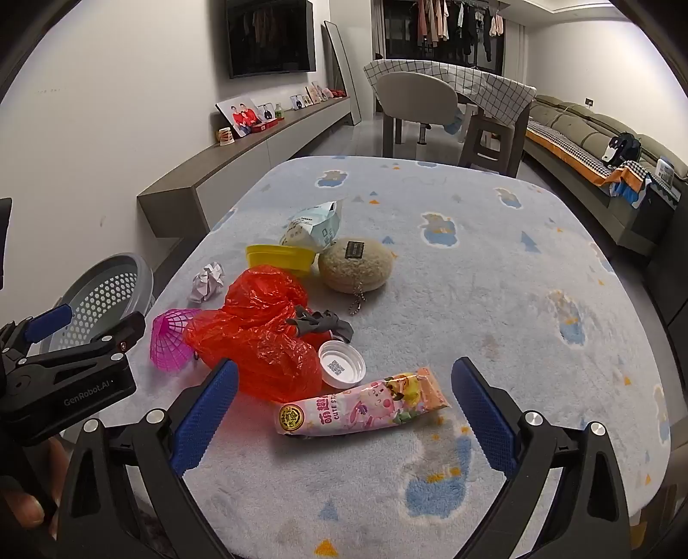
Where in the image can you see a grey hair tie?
(323, 322)

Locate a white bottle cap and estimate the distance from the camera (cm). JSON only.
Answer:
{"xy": [342, 363], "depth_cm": 21.3}

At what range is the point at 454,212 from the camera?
1.257 feet

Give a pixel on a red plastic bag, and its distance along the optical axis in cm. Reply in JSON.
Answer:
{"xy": [261, 335], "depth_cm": 17.0}

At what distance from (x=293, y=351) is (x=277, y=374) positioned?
0.019 metres

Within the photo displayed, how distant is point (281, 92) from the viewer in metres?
1.559

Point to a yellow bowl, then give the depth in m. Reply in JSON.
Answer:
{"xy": [279, 256], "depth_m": 0.233}

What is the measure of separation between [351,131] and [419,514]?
10.164 ft

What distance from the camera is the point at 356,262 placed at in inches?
9.69

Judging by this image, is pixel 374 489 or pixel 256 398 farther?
pixel 256 398

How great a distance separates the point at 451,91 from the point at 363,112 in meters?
2.727

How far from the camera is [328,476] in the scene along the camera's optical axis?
155 mm

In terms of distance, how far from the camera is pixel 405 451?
0.165 metres

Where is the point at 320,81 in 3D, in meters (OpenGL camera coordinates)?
(-0.272, 2.367, -2.233)

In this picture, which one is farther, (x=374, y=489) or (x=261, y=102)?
(x=261, y=102)

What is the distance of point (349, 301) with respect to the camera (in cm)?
26.6

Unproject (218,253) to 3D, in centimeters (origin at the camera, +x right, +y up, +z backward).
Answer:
(-17.4, 5.6, -33.1)

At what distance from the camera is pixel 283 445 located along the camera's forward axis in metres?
0.170

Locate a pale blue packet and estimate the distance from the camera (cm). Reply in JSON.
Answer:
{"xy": [316, 224], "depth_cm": 22.9}

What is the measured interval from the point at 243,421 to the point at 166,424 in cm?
14.0

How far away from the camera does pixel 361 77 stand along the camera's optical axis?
2.552 meters

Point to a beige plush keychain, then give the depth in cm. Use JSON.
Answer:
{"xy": [355, 264], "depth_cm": 24.6}

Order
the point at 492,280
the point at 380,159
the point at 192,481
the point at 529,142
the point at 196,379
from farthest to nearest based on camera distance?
1. the point at 529,142
2. the point at 380,159
3. the point at 492,280
4. the point at 196,379
5. the point at 192,481
